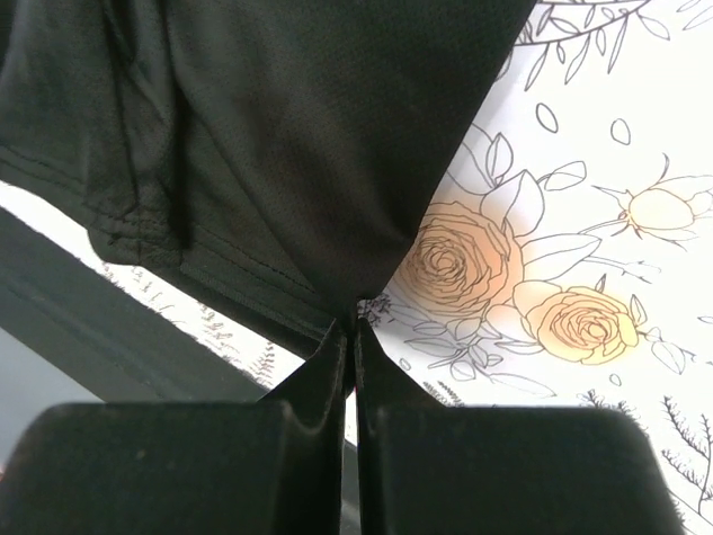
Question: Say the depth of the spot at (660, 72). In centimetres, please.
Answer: 8.7 centimetres

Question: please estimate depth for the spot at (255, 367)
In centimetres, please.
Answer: 19.6 centimetres

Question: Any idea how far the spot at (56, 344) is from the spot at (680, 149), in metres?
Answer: 0.315 metres

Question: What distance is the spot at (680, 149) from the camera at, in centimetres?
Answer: 9.2 centimetres

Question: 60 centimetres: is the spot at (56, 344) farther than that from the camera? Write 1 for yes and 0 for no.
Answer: 0

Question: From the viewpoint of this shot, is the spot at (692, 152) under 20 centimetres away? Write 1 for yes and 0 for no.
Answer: 1

